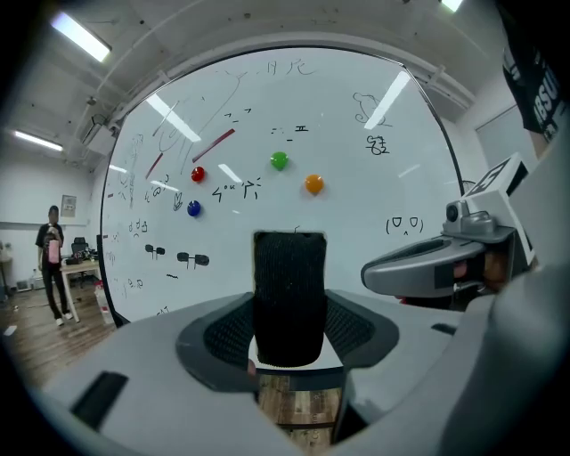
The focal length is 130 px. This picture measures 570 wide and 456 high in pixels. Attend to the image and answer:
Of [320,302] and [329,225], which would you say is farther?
[329,225]

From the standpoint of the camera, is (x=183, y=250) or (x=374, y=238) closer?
(x=374, y=238)

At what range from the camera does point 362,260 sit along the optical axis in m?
0.204

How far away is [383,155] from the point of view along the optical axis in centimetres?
20.4

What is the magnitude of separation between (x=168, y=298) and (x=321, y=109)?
0.530 meters

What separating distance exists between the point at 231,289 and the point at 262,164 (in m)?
0.228

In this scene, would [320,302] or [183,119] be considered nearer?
[320,302]

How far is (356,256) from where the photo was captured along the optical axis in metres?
0.205

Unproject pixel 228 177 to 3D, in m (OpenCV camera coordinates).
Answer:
(-0.104, -0.089, 0.224)

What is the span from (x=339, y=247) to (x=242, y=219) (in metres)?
0.167

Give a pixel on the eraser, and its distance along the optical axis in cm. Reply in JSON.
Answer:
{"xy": [289, 295], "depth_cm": 7.9}

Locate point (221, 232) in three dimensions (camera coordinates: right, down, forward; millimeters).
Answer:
(-114, 10, 223)

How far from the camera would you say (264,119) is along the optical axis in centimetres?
22.2

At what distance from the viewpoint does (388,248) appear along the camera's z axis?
20.1 centimetres

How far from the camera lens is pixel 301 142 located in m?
0.216

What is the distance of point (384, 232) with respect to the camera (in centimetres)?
20.2

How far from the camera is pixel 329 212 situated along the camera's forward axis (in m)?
0.210

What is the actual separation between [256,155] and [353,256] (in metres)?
0.241
